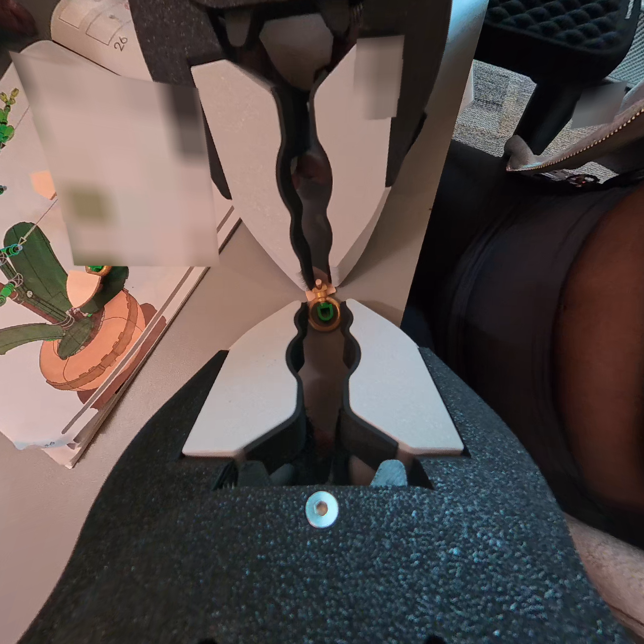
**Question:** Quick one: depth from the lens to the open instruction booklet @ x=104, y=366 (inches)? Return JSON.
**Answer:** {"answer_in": 5.5}

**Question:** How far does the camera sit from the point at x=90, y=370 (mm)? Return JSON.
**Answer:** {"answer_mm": 140}

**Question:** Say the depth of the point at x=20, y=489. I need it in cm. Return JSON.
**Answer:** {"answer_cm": 13.2}

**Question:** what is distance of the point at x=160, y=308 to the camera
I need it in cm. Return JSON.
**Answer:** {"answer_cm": 14.7}

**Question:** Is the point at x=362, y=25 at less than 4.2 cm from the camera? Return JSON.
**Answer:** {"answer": false}

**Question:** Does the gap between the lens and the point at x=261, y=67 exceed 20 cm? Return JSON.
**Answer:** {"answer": false}

